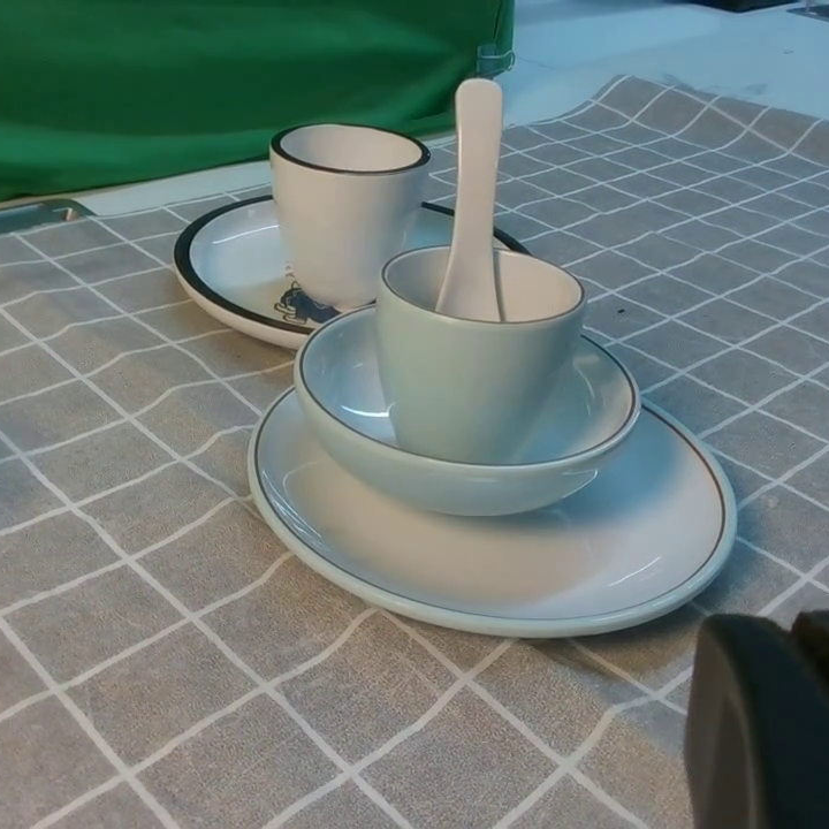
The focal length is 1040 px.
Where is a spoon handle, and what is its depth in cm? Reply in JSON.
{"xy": [471, 295], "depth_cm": 39.2}
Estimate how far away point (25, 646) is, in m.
0.326
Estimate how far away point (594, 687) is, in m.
0.331
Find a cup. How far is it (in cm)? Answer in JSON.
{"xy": [349, 170], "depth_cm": 52.6}
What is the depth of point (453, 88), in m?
0.839
